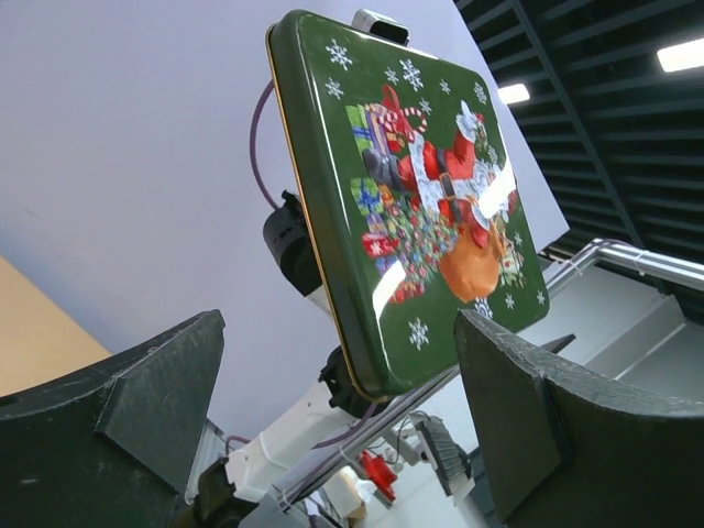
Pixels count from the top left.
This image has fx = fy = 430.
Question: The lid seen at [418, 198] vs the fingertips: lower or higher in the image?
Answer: higher

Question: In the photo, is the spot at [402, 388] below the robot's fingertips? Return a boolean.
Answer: true

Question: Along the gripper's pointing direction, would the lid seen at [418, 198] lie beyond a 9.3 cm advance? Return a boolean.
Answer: false

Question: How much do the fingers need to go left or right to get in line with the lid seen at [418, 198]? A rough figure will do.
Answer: right by 4 cm

